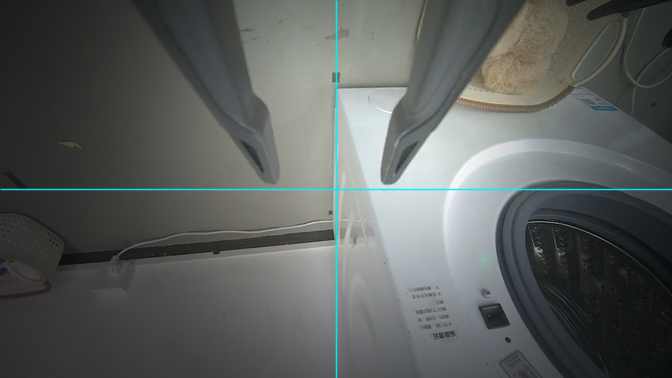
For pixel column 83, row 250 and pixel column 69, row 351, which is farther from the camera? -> pixel column 83, row 250
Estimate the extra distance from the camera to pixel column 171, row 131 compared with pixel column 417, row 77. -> 0.502 metres
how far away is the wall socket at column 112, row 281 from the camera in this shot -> 0.741 metres
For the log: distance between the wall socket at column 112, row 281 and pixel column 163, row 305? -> 0.182 metres
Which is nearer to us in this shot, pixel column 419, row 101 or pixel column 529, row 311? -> pixel column 419, row 101
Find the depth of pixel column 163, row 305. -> 0.722 metres
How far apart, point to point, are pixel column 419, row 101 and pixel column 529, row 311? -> 0.282 metres
